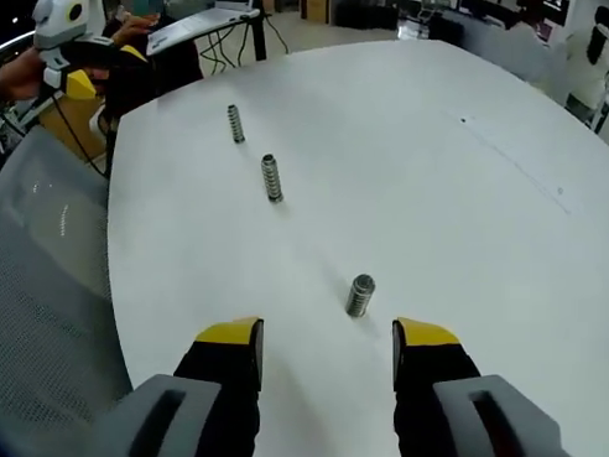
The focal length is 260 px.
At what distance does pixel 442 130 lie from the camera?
14.03 inches

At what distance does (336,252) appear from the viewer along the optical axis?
245mm

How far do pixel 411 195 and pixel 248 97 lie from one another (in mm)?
358

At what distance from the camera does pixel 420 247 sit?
0.790ft

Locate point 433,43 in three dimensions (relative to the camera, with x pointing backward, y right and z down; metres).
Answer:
(-0.728, 0.488, -0.701)

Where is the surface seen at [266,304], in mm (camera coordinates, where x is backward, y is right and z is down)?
(-219, -33, 65)

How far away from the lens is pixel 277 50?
2811mm

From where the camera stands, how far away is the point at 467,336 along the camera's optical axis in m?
0.183

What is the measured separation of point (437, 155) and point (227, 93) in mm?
418

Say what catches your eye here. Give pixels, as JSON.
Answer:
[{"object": "grey chair seat", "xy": [41, 254]}]

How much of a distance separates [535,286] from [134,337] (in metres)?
0.411

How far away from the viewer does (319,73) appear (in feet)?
1.655

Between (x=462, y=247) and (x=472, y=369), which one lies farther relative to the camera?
(x=462, y=247)

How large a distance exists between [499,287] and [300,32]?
188.28 inches

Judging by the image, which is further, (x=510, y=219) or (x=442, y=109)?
(x=442, y=109)

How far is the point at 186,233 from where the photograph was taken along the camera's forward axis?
0.881 feet

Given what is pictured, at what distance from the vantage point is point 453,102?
0.419 meters

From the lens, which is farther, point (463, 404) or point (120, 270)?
point (120, 270)
